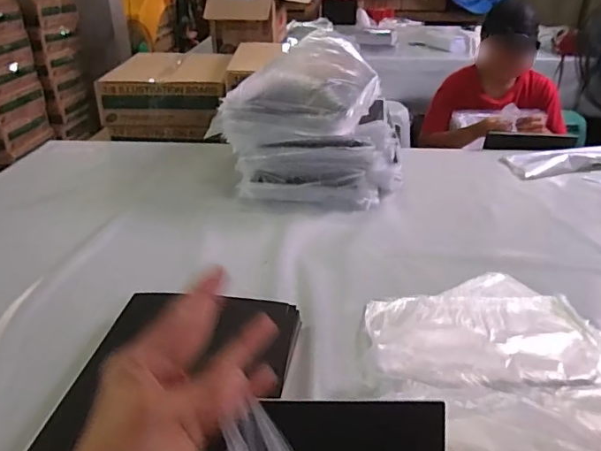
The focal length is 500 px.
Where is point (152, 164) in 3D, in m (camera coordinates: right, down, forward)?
(-0.418, -0.173, 1.411)

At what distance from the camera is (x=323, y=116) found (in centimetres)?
114.2

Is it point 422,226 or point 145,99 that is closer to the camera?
point 422,226

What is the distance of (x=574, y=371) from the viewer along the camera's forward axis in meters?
0.714

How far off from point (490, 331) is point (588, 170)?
812mm

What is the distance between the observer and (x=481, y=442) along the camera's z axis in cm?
61.0

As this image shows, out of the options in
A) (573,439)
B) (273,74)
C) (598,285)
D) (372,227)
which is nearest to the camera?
(573,439)

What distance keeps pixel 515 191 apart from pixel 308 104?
1.905 feet

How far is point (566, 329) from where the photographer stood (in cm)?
79.4

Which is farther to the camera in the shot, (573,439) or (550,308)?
(550,308)

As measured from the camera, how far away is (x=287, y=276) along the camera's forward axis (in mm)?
932

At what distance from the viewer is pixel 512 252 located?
3.424 feet

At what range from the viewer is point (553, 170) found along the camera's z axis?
1373mm

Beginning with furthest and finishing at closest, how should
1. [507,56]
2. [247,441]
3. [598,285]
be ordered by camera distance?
1. [507,56]
2. [598,285]
3. [247,441]

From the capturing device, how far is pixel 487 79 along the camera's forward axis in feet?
5.680

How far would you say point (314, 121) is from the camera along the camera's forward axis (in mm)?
1145

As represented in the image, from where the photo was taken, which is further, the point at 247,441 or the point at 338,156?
the point at 338,156

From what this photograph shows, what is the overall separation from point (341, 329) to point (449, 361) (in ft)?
0.558

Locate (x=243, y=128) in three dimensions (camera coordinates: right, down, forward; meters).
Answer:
(-0.140, -0.237, 1.232)

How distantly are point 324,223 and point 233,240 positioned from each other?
21.8 centimetres

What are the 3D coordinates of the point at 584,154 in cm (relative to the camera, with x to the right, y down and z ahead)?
(78.3, -19.6, 140.1)

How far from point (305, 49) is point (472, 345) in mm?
895

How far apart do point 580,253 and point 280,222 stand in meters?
0.626
